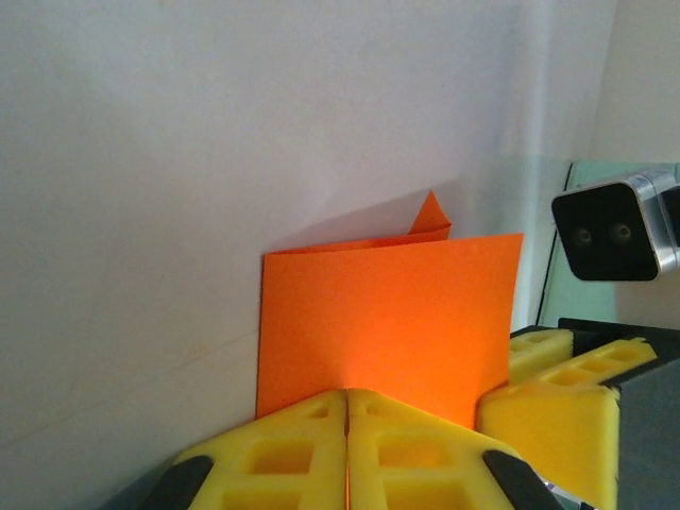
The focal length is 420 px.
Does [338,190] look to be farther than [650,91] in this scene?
No

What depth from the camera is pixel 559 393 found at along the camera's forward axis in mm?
119

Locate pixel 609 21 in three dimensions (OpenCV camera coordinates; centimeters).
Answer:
(28.5, -24.7, 43.9)

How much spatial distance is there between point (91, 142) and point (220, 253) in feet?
0.079

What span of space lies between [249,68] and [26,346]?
0.047 m

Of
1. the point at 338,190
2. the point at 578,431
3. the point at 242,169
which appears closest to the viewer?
the point at 242,169

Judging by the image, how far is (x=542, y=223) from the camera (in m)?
0.320

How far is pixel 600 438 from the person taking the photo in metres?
0.111

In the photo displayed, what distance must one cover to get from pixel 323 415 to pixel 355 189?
0.048m

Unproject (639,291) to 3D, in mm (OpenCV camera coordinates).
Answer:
(122, 15, 170)

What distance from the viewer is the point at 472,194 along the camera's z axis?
16.3 cm

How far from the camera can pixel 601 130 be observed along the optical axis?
55.9 centimetres

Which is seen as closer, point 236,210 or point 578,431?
point 236,210

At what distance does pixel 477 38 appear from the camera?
0.450 feet

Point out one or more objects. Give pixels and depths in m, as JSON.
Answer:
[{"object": "paper", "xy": [388, 313], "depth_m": 0.098}]

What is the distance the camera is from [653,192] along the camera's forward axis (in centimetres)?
15.2

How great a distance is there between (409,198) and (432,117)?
0.082 feet

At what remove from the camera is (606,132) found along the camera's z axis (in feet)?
1.827
